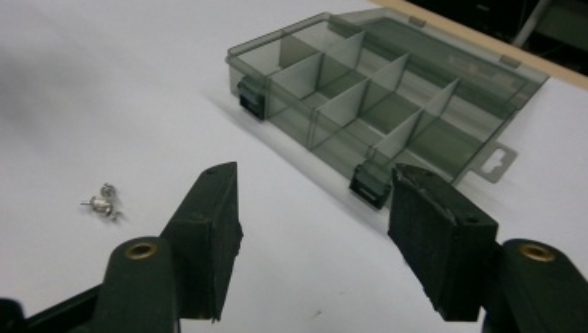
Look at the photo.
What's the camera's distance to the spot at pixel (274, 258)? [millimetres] 209 millimetres
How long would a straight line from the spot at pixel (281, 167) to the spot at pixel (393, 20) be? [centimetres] 27.8 centimetres
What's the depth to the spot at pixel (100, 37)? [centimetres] 34.9 centimetres
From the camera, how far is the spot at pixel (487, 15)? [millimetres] 1683 millimetres
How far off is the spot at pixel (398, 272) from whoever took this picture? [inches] 8.4 inches
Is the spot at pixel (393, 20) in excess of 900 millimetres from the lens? no
